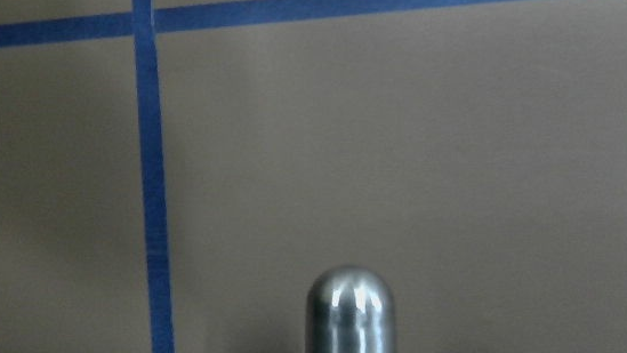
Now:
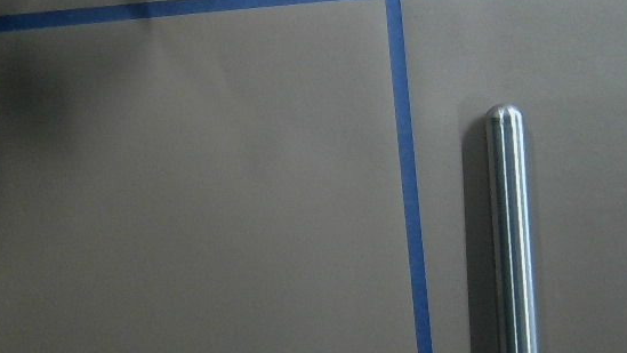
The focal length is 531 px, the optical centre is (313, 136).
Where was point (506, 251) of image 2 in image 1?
out of view
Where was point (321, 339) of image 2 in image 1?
out of view
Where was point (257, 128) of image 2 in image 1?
out of view
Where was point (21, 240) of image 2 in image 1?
out of view
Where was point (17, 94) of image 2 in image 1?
out of view
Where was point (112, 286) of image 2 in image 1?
out of view
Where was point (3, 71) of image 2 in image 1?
out of view
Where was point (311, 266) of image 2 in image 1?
out of view
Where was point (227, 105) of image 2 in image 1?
out of view
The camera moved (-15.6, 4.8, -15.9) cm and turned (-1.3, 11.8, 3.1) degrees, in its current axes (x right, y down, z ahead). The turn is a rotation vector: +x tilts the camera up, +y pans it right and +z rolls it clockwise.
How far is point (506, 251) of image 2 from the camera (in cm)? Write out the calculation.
Same point in image 1: out of view, so can't triangulate
Estimated depth: about 34.3 cm
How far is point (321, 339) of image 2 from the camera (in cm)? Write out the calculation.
Same point in image 1: out of view, so can't triangulate
Estimated depth: about 35.0 cm
